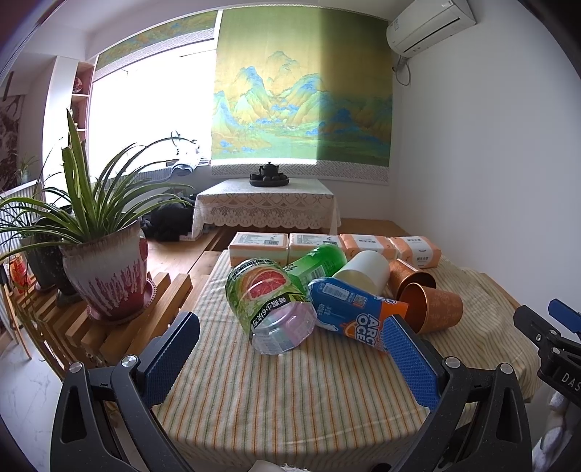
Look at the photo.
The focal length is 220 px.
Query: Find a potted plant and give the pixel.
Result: <108, 276>
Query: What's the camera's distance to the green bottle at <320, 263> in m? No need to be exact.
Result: 0.34 meters
